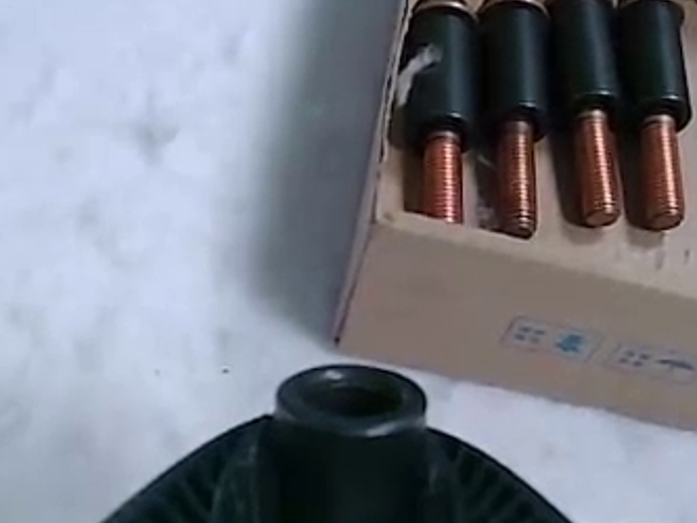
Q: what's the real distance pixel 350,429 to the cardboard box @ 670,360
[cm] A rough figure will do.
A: 9 centimetres
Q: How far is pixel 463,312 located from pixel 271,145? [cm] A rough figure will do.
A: 8 centimetres
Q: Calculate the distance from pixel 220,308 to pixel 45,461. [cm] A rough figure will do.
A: 5 centimetres
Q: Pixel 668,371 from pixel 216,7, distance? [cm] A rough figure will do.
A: 16 centimetres
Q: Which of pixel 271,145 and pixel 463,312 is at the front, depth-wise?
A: pixel 463,312
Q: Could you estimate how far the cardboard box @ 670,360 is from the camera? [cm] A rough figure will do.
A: 19 centimetres
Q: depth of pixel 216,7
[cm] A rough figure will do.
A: 27 centimetres
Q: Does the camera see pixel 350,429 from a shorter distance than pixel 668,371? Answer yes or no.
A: yes
